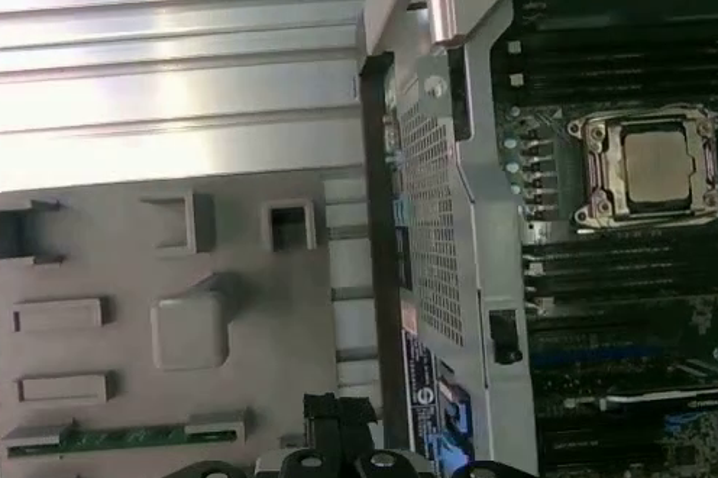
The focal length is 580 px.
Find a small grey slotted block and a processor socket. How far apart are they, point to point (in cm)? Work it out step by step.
Small grey slotted block: pixel (188, 212), depth: about 33.0 cm
Processor socket: pixel (652, 158), depth: about 35.5 cm
Gap in the image plane: about 28.6 cm
Depth gap = 35.5 - 33.0 = 2.5 cm
Straight-line distance = sqrt(gap in the image plane^2 + depth gap^2) = sqrt(28.6^2 + 2.5^2) = 28.7 cm
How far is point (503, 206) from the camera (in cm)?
20.7
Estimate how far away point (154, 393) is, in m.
0.361
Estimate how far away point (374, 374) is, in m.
0.372
